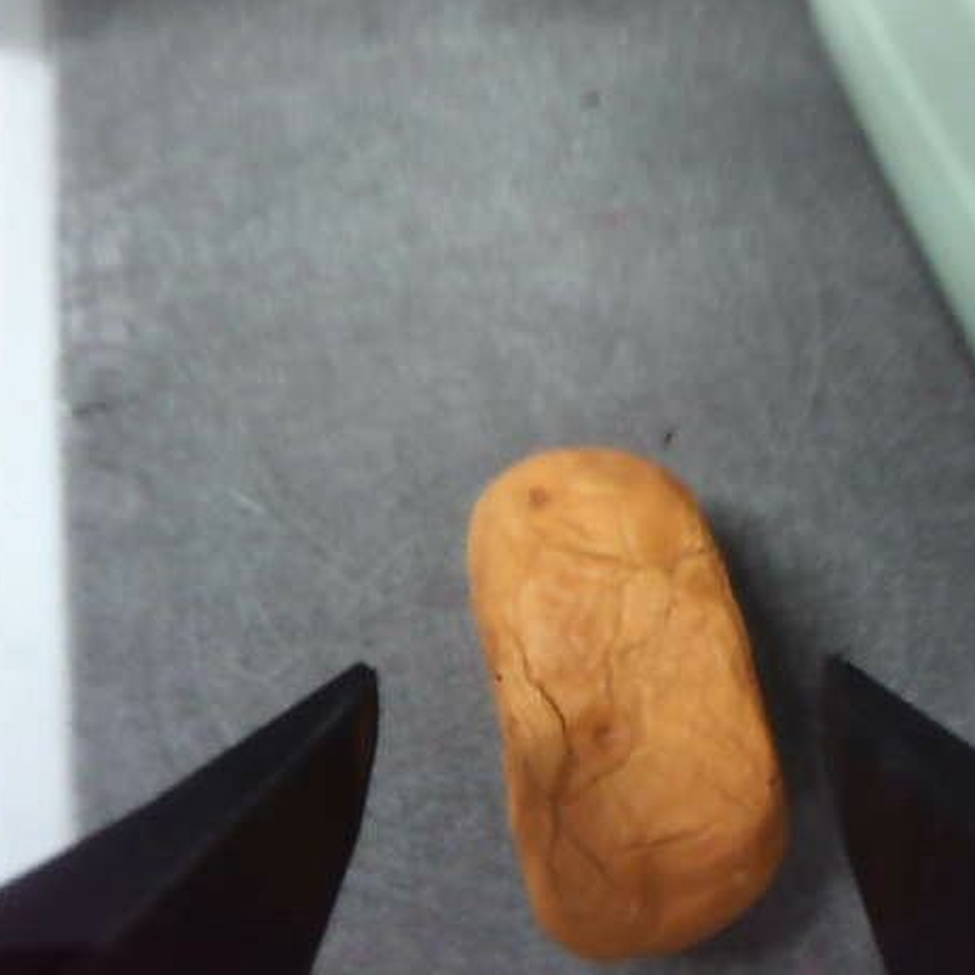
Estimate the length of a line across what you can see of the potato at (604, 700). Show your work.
Real size ≈ 4.3 cm
Opposite edges: (499, 719), (753, 675)
Size in pixels = √((753 - 499)² + (719 - 675)²) = 258 px
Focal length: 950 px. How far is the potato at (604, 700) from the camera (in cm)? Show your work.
Distance = focal length × real size / size in pixels = 950 × 4.3 / 258 = 15.8 cm
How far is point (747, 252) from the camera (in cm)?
24.5
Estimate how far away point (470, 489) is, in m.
0.222
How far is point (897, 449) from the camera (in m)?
0.219
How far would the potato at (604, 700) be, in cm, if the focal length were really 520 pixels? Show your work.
Distance = focal length × real size / size in pixels = 520 × 4.3 / 258 = 8.7 cm
